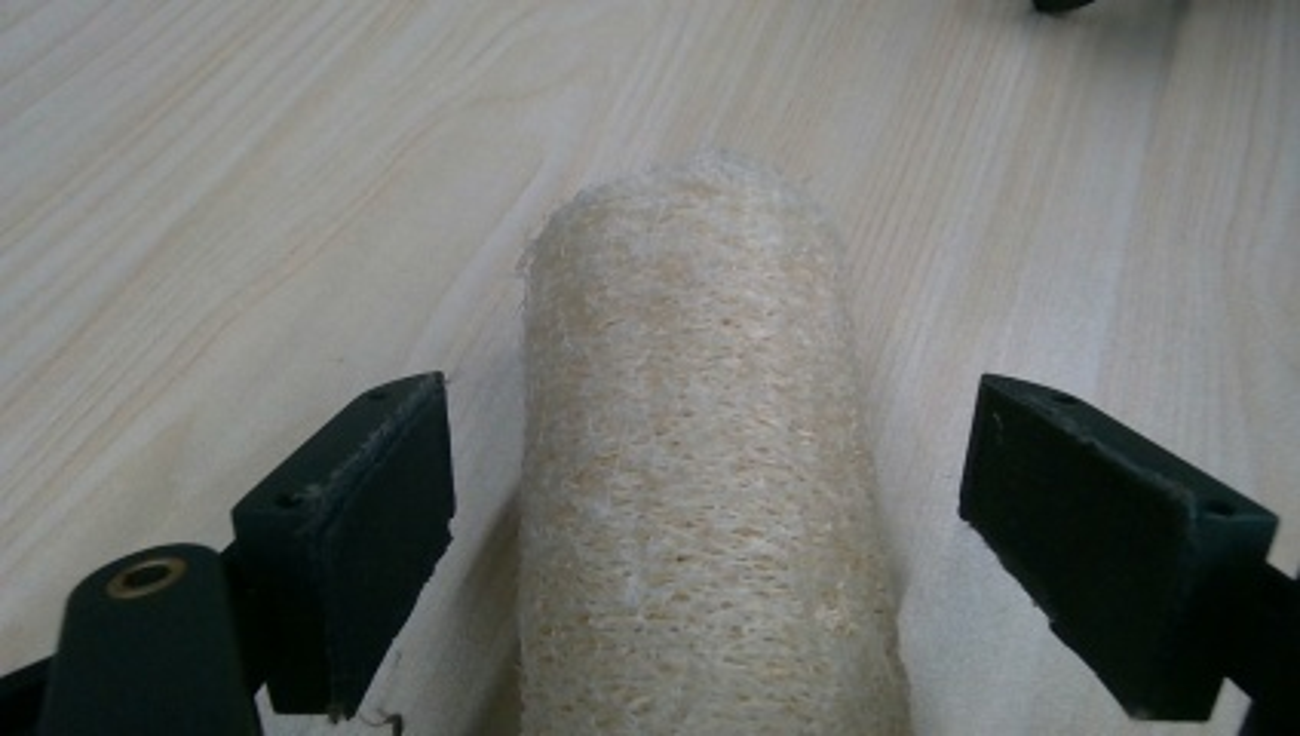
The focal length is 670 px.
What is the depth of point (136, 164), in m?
0.15
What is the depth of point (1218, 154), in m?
0.16
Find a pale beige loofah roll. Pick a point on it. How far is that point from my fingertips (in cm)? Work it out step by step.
Where the fingertips would meet: pixel (706, 412), depth ≈ 11.4 cm
Pale beige loofah roll: pixel (706, 605), depth ≈ 6.7 cm
Forward = object depth − fingertip depth = 6.7 − 11.4 = -4.7 cm
Right of the fingertips ≈ -0.4 cm
Down from the fingertips ≈ 1.6 cm
Distance = √(forward² + right² + down²) = √((-4.7)² + (-0.4)² + 1.6²) = 5.0 cm
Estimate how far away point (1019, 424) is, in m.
0.08
